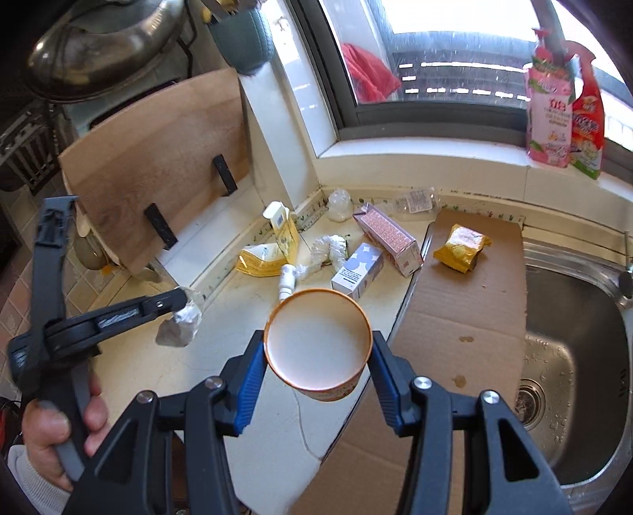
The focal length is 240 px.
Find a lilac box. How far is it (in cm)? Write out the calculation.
Location: (358, 271)
Endpoints: (346, 261), (371, 281)
Size in pixels = sqrt((371 - 346)**2 + (281 - 261)**2) = 32 px
Physical size ~ 4.5 cm
Depth = focal length * physical size / size in pixels = 240 * 4.5 / 32 = 33.8 cm
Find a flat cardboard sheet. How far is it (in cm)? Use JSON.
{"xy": [467, 313], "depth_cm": 25.1}
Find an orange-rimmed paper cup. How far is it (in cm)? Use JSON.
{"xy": [319, 343], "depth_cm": 10.5}
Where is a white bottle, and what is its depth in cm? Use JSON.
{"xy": [287, 283], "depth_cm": 36.7}
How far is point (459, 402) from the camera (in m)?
0.07
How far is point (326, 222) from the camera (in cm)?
49.3
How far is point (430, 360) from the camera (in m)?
0.23
